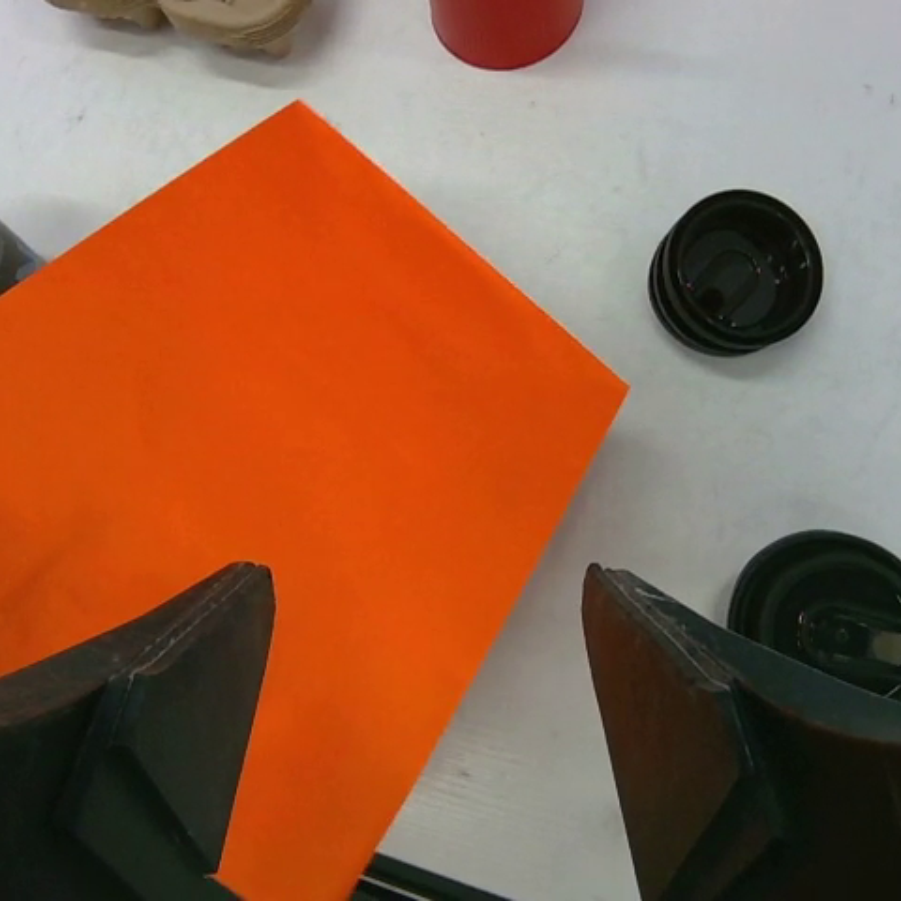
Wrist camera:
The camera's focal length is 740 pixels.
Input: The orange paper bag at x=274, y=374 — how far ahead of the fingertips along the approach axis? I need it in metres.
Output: 0.135 metres.
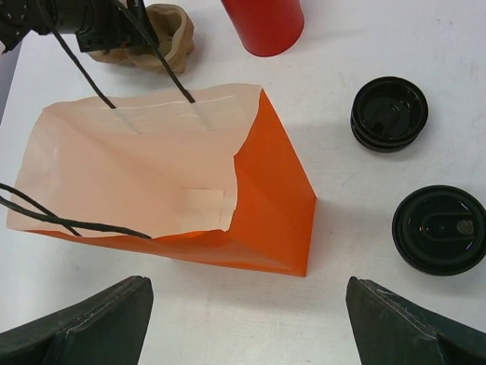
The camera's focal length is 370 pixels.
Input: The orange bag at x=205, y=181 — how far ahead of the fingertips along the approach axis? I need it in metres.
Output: 0.282 metres.
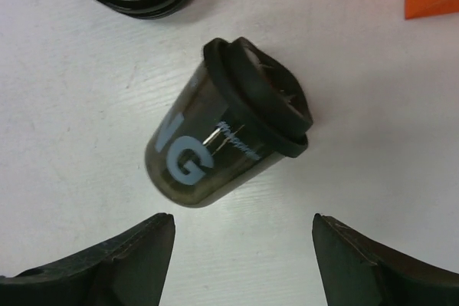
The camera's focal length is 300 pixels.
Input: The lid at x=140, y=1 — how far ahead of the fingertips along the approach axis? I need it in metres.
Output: 0.118 metres.
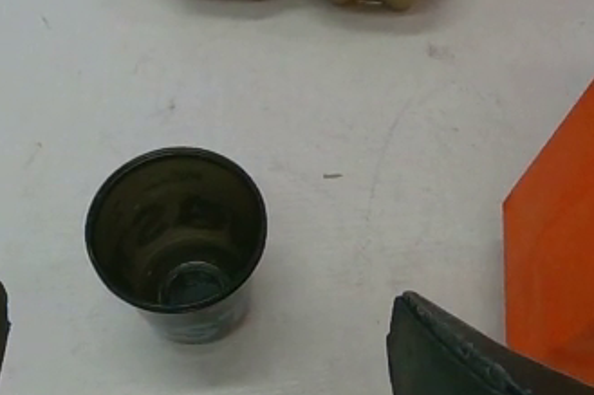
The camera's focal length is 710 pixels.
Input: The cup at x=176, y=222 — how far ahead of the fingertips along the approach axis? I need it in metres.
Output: 0.179 metres.
